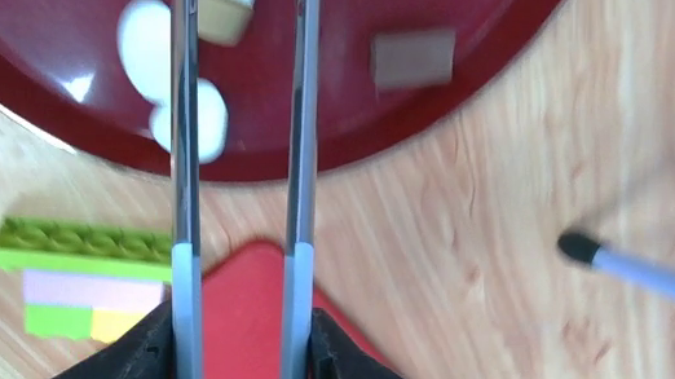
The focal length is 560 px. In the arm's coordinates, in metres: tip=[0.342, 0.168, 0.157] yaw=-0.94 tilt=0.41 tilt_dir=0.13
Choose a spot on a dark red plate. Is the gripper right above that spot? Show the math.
Dark red plate: pixel (14, 1)
Where the gripper would land: (243, 312)
Error right in the image: about -0.069 m
Error up in the image: about 0.064 m
Image right, in the arm's axes = (cos(yaw), sin(yaw)) = (cos(-0.94), sin(-0.94)) = (0.590, -0.808)
Image up, in the arm's axes = (-sin(yaw), cos(yaw)) = (0.808, 0.590)
Move = error right * image right + error up * image up = -0.069 * (0.590, -0.808) + 0.064 * (0.808, 0.590) = (0.011, 0.094) m
Target = tip + move = (0.342, 0.168) + (0.011, 0.094) = (0.353, 0.262) m
Length of the move = sqrt(0.011^2 + 0.094^2) = 0.095 m
Lined up (within 0.02 m)? 0.095 >= 0.02, so no
